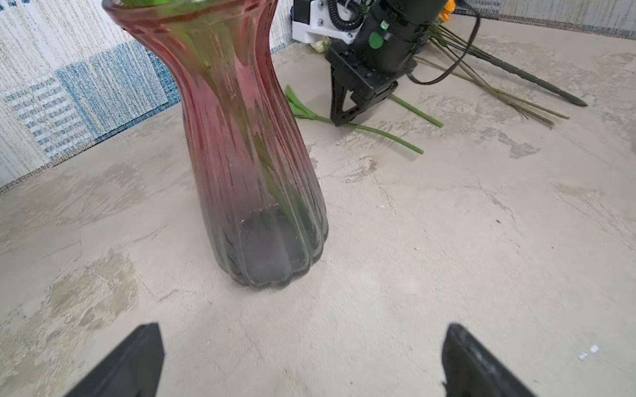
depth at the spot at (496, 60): 458 millimeters
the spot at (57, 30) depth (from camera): 416 millimeters
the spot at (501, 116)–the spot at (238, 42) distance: 353 millimeters
